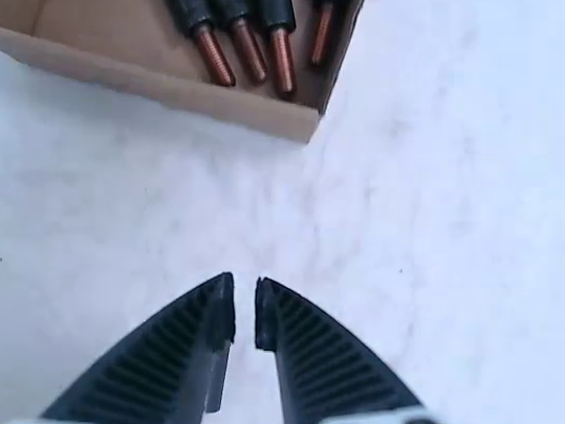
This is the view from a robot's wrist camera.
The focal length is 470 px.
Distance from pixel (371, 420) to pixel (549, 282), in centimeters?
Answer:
19.3 centimetres
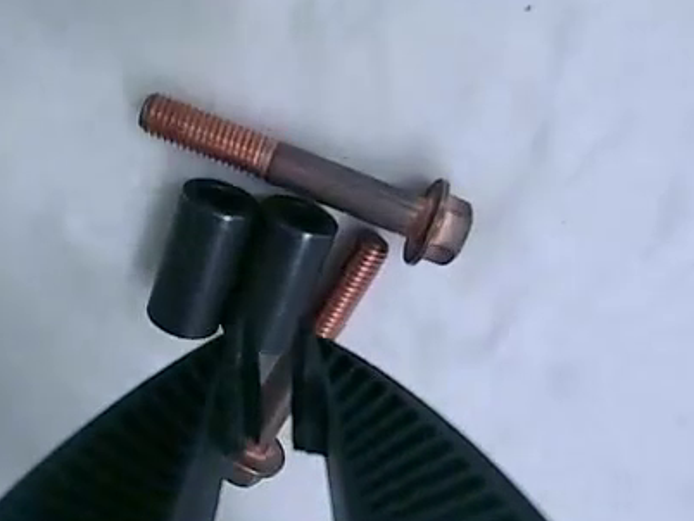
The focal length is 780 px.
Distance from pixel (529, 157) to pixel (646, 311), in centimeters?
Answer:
5.4 centimetres
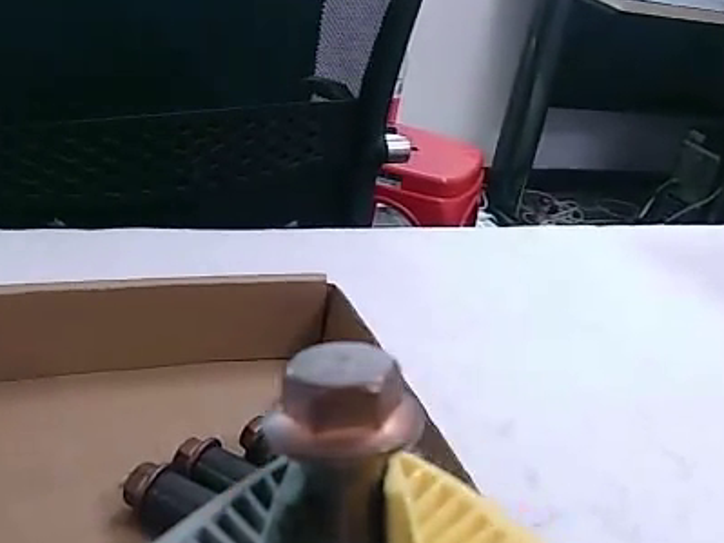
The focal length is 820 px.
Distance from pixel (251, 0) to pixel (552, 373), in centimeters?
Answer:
46.0 centimetres
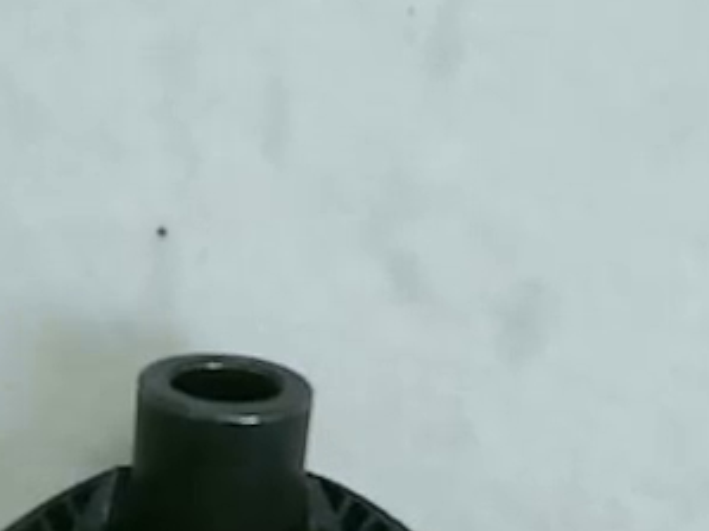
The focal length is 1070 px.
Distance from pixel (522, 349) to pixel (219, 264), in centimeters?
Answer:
4.0 centimetres
